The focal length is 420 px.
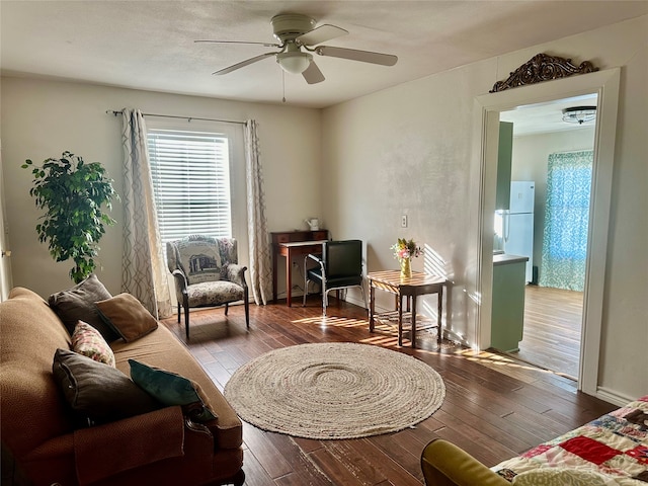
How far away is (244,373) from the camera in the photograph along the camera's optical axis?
3.42m

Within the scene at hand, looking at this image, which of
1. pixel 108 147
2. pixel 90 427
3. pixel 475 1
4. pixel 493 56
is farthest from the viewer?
pixel 108 147

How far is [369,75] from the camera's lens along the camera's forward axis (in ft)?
13.6

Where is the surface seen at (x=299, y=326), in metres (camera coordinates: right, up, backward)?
(-0.27, -0.91, -4.63)

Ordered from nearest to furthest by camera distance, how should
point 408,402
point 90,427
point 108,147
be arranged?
1. point 90,427
2. point 408,402
3. point 108,147

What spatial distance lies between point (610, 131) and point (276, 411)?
290 centimetres

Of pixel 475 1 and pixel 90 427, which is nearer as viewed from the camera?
pixel 90 427

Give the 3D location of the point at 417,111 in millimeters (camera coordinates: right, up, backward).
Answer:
(966, 1352, -4371)

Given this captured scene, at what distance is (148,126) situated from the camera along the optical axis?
4844mm

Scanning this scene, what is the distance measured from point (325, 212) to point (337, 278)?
149 centimetres

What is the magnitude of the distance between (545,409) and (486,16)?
2592 millimetres

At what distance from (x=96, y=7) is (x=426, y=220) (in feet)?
10.7

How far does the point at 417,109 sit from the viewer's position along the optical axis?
172 inches

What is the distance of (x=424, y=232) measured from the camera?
4.41m

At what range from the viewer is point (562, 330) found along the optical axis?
15.0ft

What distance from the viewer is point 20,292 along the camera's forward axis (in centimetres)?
271

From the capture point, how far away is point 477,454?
2.35 metres

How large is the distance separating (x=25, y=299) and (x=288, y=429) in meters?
1.74

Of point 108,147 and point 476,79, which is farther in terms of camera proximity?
point 108,147

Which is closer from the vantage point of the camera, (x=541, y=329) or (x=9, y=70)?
(x=9, y=70)

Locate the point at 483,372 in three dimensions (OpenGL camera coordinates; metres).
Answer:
(1.29, -1.05, -3.43)

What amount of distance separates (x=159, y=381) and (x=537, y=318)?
470cm

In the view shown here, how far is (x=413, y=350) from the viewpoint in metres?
3.88
